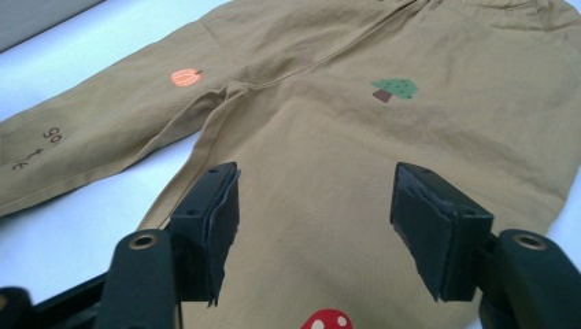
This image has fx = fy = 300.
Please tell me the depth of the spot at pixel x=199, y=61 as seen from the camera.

~284 mm.

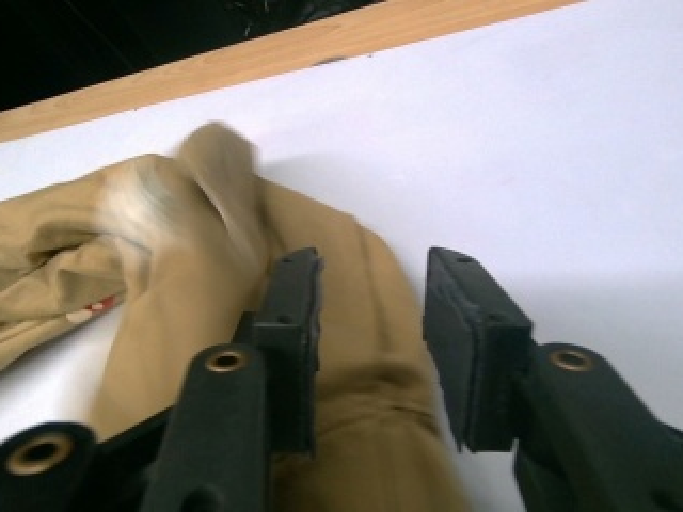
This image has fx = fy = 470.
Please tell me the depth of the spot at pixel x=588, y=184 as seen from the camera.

~174 mm.

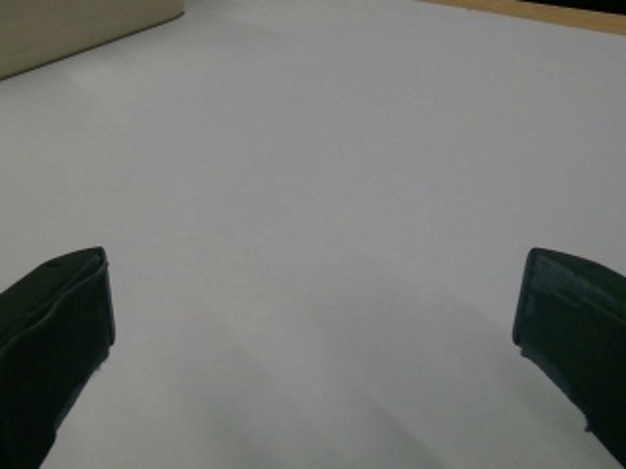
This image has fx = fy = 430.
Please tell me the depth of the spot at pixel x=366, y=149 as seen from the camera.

~237 mm.

